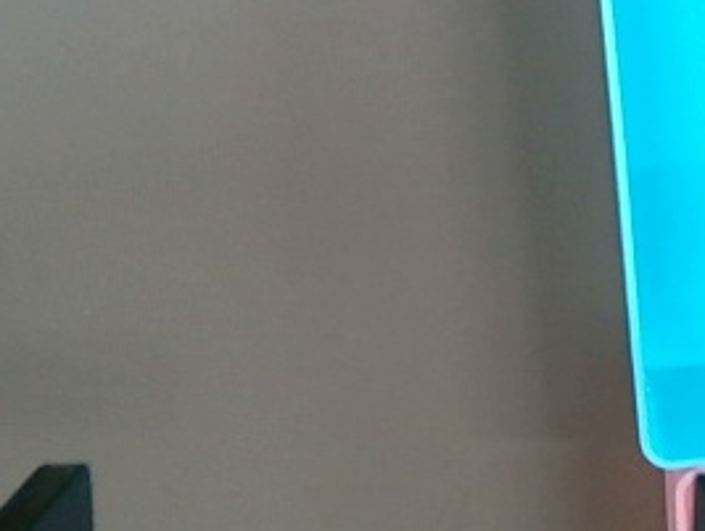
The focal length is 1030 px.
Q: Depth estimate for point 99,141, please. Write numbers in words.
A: Twenty-three inches
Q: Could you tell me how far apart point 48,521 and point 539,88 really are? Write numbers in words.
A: Seventeen inches
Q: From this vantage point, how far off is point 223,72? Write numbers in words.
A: Twenty-two inches
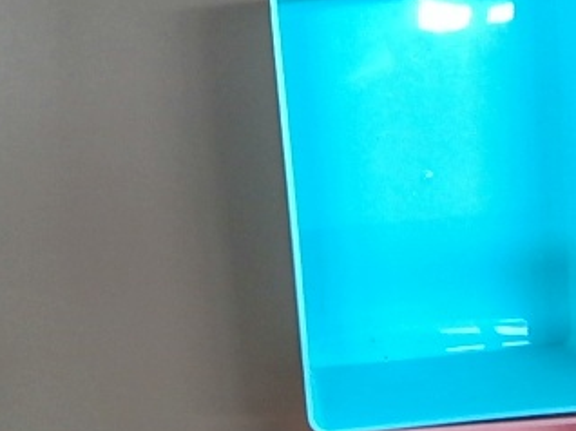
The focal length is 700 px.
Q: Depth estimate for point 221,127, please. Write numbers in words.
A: Twenty-two inches
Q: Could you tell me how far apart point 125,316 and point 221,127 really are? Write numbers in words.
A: Seven inches
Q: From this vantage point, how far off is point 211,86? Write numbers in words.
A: Twenty-two inches
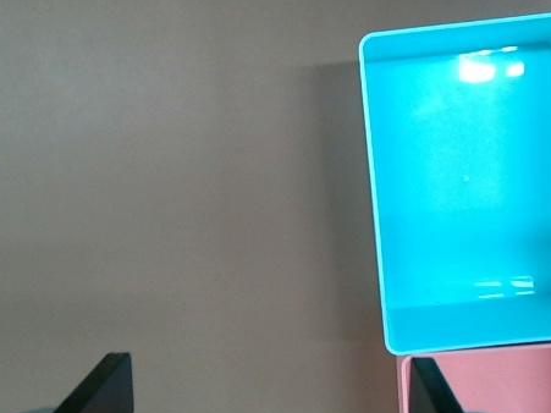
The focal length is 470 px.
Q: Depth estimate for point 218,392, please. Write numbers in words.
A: Twenty-four inches
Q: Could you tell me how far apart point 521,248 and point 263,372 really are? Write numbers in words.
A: Fourteen inches
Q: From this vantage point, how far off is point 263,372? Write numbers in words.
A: Twenty-three inches
